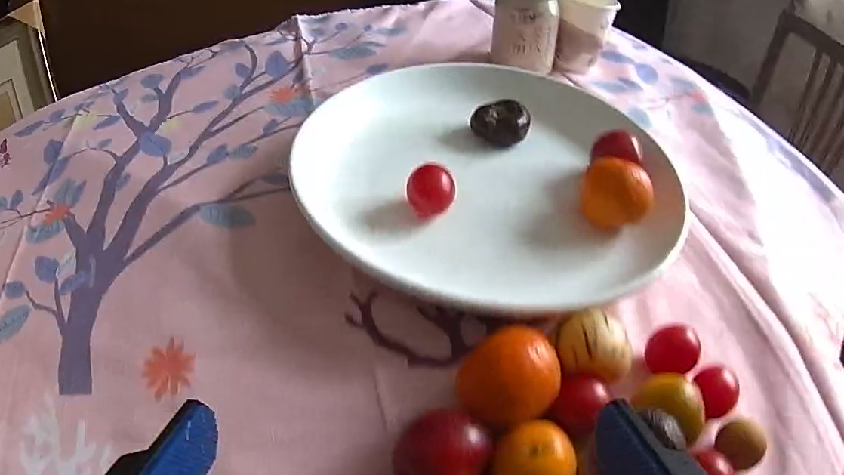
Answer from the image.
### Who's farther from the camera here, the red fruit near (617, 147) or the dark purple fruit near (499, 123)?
The dark purple fruit.

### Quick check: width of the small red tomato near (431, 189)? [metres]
0.031 m.

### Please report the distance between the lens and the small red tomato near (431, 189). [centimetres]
26.3 cm.

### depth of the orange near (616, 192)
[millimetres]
247 mm.

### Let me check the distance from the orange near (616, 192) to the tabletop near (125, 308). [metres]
0.296 m.

